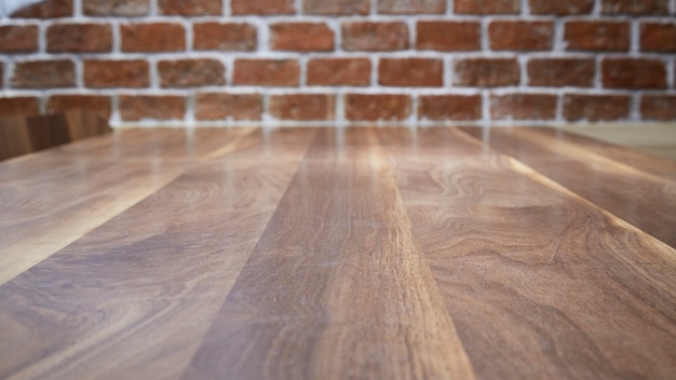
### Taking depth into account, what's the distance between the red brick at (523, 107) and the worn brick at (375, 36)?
0.5 metres

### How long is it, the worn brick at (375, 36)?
0.2 metres

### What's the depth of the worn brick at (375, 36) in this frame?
3.7 metres

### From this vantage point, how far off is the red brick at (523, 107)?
3.8 metres

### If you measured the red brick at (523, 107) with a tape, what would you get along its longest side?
0.2 metres

